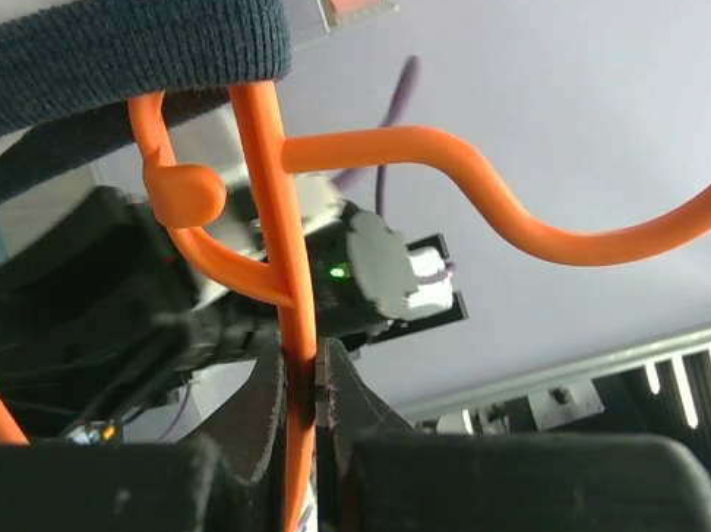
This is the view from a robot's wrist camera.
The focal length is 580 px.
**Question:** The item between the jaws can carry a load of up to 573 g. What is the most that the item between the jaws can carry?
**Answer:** It can carry up to 573 g.

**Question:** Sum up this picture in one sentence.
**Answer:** Gripper jaws hold an orange plastic hanger with dark blue-grey ribbed fabric on it, above a pale surface.

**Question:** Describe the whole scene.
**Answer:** An orange plastic hanger is pinched between dark gripper jaws, with dark blue-grey ribbed fabric at the upper left. Behind it is blurry black and grey equipment with a small green light, along with purple cables. The background is mostly a plain pale surface, with a darker area and bright lights at the lower right.

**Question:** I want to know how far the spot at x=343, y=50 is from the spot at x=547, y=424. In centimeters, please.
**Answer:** 72.6 cm

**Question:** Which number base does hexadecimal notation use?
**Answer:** Base 16

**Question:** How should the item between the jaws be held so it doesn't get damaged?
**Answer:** Firmly, but without bending it.

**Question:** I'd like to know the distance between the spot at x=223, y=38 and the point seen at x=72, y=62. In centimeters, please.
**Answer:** 2.3 cm

